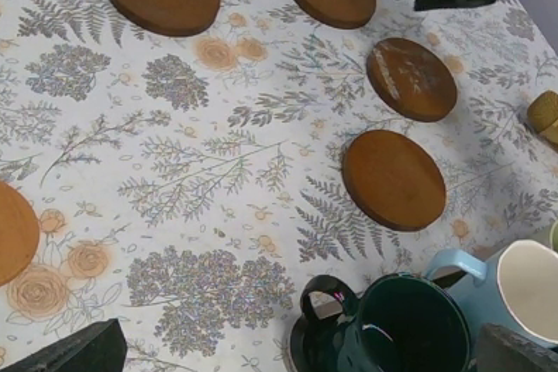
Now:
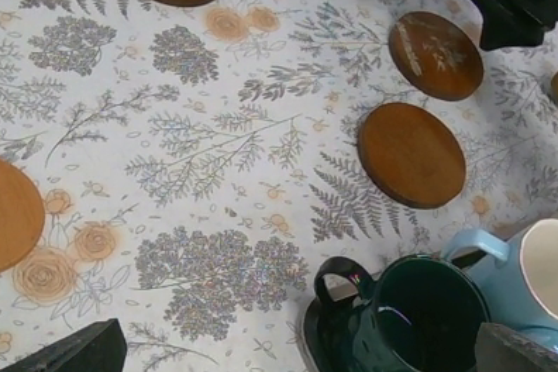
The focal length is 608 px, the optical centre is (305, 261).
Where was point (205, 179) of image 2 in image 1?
[195, 201]
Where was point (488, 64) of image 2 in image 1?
[464, 91]
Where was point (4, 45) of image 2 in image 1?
[2, 71]
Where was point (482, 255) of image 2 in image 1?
[462, 275]
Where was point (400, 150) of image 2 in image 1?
[383, 174]
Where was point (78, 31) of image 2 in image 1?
[73, 58]
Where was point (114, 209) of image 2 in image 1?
[107, 228]
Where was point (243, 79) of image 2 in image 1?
[231, 106]
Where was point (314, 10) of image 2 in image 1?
[301, 41]
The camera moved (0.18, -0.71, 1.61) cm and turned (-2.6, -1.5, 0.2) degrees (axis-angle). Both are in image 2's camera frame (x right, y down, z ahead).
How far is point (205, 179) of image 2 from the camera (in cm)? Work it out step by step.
In image 1: (195, 201)
Lens distortion: small
Corrected for the turn = (195, 201) rotated by (2.6, 1.5, -0.2) degrees = (211, 174)
Shift in x = 211 - 205 = 6 px, too small to triangulate
Depth: about 47.7 cm
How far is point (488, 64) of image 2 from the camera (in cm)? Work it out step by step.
In image 1: (464, 91)
Lens distortion: small
Corrected for the turn = (464, 91) rotated by (2.6, 1.5, -0.2) degrees = (483, 59)
Shift in x = 483 - 488 = -5 px, too small to triangulate
Depth: about 67.3 cm
